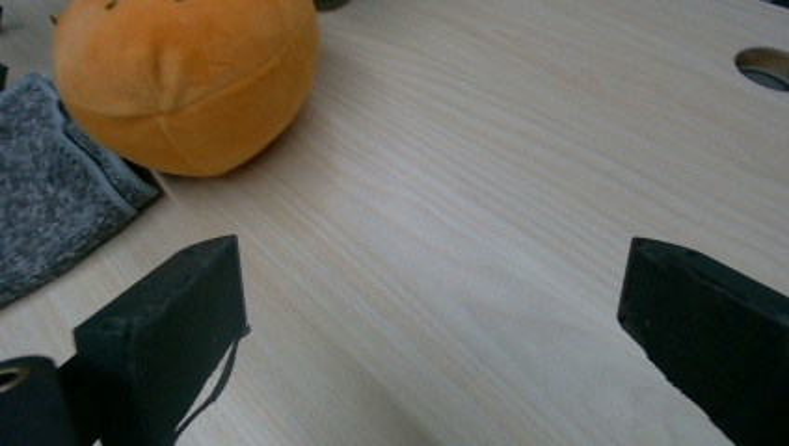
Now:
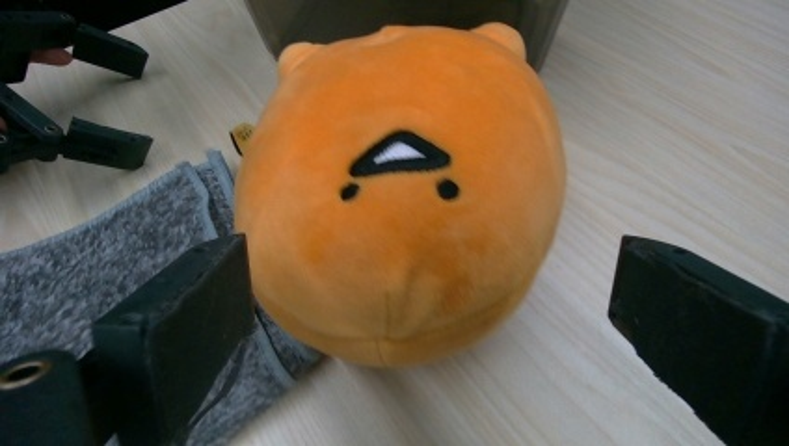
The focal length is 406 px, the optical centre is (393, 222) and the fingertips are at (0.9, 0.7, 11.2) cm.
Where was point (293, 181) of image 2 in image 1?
[78, 14]
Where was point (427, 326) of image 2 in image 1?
[184, 96]
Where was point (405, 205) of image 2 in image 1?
[147, 5]
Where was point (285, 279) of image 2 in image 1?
[77, 78]
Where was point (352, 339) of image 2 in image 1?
[138, 118]
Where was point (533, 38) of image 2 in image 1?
out of view
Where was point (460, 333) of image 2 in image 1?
[230, 117]
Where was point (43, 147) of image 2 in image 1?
out of view
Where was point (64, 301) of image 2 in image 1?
out of view
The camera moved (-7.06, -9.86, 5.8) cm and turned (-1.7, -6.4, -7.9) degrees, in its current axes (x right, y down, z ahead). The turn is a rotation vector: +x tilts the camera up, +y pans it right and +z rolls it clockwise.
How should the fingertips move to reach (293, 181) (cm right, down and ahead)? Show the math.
Same point in image 1: (78, 14)
Lens distortion: small
With the camera's turn undone = (78, 14) rotated by (1.7, 6.4, 7.9) degrees = (170, -22)
Parallax in y = -22 - 181 = -203 px
Pixels from centre = -22 - 222 = -244 px
Depth = (focal length * move down - pixels from centre * move ahead) / parallax = (406 * (-9.86) - (-244) * 5.8) / (-203) = (-4003.16 - (-1415.2)) / (-203) = -2587.96 / (-203) = 12.7 cm
Right of the camera = (x - centre x) * depth / focal length = (293 - 393) * 12.7 / 406 = -3.1 cm
Down from the camera = (y - centre y) * depth / focal length = (181 - 222) * 12.7 / 406 = -1.3 cm
From the fingertips = (right, down, depth) - fingertips = (-3.1, -1.3, 12.7) - (0.9, 0.7, 11.2) = (-4.0, -2.0, 1.5) cm
Would the fingertips close on that exact spot? no
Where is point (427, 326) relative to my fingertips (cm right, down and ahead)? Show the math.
Same point in image 1: (184, 96)
Lens distortion: small
With the camera's turn undone = (184, 96) rotated by (1.7, 6.4, 7.9) degrees = (256, 65)
Parallax in y = 65 - 326 = -261 px
Pixels from centre = 65 - 222 = -157 px
Depth = (focal length * move down - pixels from centre * move ahead) / parallax = (406 * (-9.86) - (-157) * 5.8) / (-261) = (-4003.16 - (-910.6)) / (-261) = -3092.56 / (-261) = 11.8 cm
Right of the camera = (x - centre x) * depth / focal length = (427 - 393) * 11.8 / 406 = 1.0 cm
Down from the camera = (y - centre y) * depth / focal length = (326 - 222) * 11.8 / 406 = 3.0 cm
From the fingertips = (right, down, depth) - fingertips = (1.0, 3.0, 11.8) - (0.9, 0.7, 11.2) = (0.1, 2.3, 0.6) cm
Would the fingertips close on that exact spot? no
